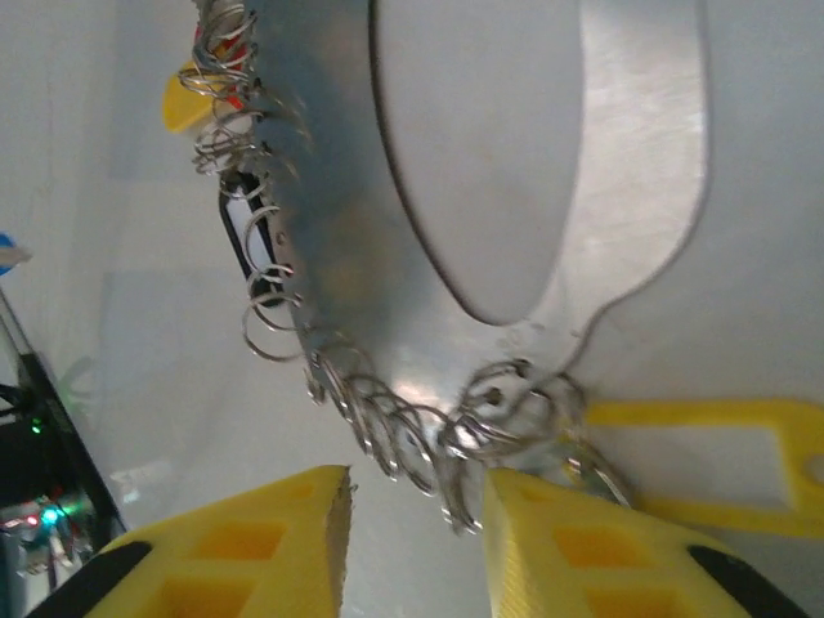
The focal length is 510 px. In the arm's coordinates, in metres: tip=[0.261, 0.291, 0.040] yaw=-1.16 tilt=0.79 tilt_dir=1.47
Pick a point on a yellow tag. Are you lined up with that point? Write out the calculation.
Yellow tag: pixel (695, 415)
Spot straight below the gripper: (492, 450)
Offset right in the image ≈ 0.040 m
Offset up in the image ≈ 0.017 m
Image right, in the arm's axes = (cos(yaw), sin(yaw)) = (cos(-1.16), sin(-1.16)) = (0.399, -0.917)
Image up, in the arm's axes = (-sin(yaw), cos(yaw)) = (0.917, 0.399)
Move = offset right × image right + offset up × image up = 0.040 × (0.399, -0.917) + 0.017 × (0.917, 0.399) = (0.032, -0.030) m
New position = tip + move = (0.261, 0.291) + (0.032, -0.030) = (0.293, 0.261) m
Distance to move = √(0.032² + (-0.030)²) = 0.044 m
Lined up (within 0.02 m)? 0.044 ≥ 0.02, so no
